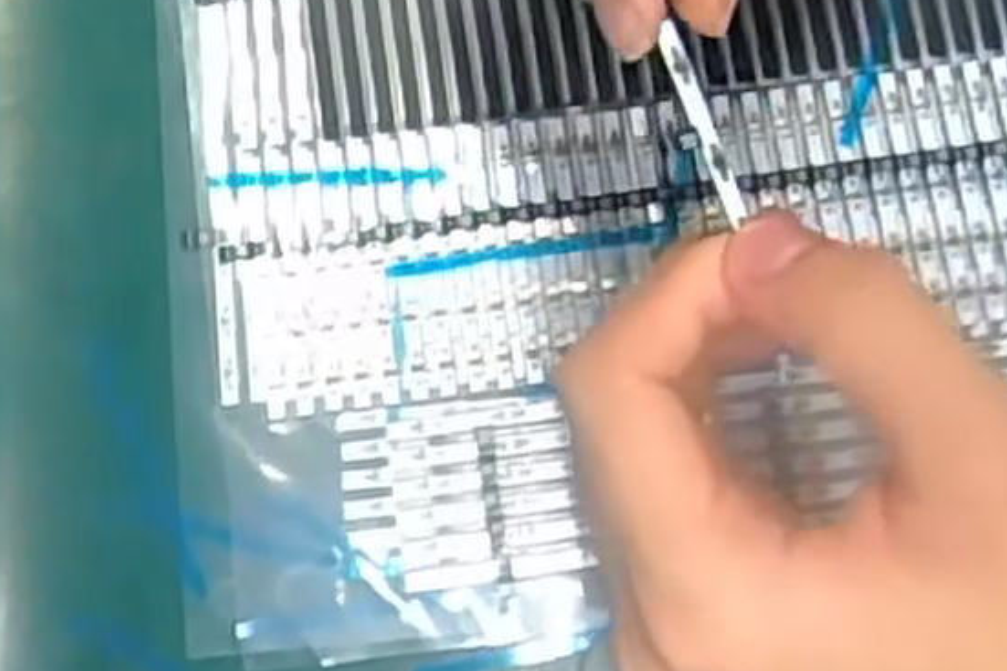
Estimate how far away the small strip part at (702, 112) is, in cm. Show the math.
Opposite edges: (661, 23), (739, 229)
Physical size ≈ 3.9 cm
Apparent size = √((739 - 661)² + (229 - 23)²) = 220 px
Focal length ≈ 1440 px
Depth = focal length × physical size / apparent size = 1440 × 3.9 / 220 = 25.5 cm
